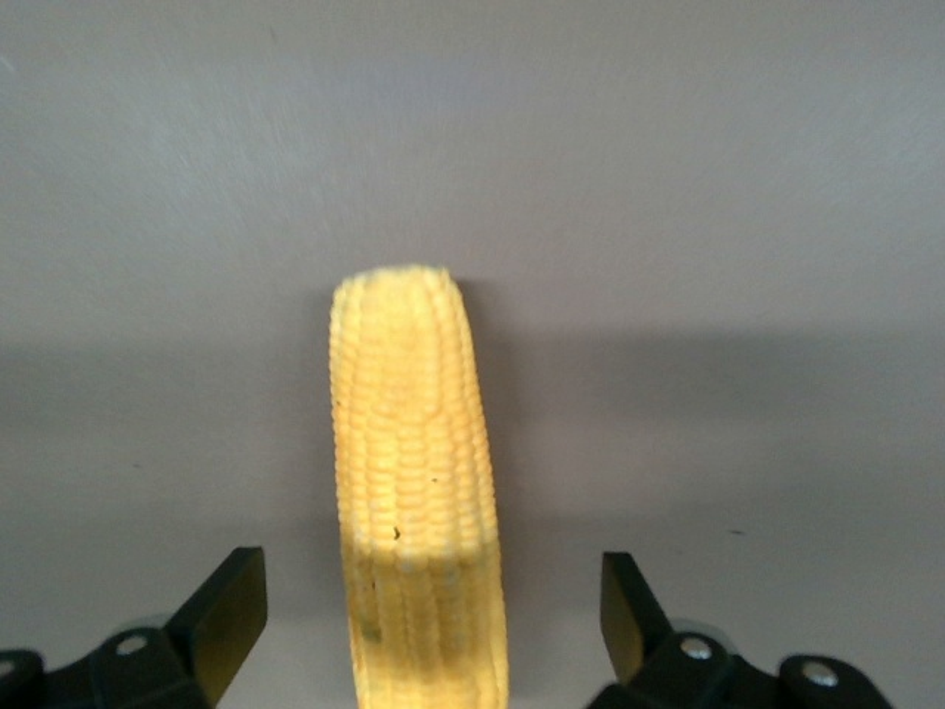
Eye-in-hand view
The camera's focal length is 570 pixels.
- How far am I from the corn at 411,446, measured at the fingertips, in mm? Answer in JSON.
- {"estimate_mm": 37}
